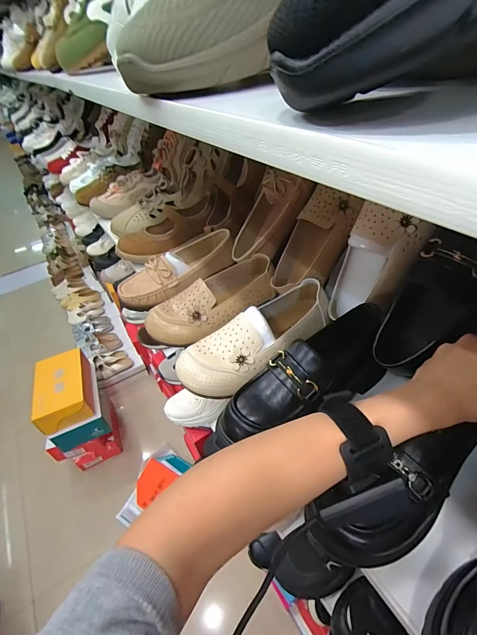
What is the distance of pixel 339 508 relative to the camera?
0.786 feet

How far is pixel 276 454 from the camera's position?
8.41 inches

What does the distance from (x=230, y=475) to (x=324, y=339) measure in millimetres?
235

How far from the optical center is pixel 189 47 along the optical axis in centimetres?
21.0

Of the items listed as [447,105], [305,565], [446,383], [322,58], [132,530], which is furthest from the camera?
[305,565]

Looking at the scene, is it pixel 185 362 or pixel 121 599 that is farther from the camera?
pixel 185 362

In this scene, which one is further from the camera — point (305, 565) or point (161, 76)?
point (305, 565)

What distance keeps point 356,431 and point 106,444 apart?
4.847 ft

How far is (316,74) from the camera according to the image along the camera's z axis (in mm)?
118

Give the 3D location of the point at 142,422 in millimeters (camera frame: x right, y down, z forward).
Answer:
(-536, 590, 1816)

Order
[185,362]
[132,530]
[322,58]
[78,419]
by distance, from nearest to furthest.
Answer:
[322,58] → [132,530] → [185,362] → [78,419]

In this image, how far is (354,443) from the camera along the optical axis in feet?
0.711

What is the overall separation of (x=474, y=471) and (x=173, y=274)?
484mm

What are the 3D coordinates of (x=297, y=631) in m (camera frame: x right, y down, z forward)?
(0.187, 0.994, 1.025)

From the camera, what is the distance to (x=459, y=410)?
228 mm

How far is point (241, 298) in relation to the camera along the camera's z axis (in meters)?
0.503

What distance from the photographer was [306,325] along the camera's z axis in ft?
1.443

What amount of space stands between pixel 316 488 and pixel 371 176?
191mm

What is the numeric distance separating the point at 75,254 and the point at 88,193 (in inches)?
67.57

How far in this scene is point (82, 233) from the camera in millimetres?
1550

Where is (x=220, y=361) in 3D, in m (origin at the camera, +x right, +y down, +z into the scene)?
(-0.023, 0.058, 0.419)

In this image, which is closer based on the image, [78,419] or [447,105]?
[447,105]

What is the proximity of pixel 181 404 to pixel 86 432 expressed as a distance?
2.436 ft
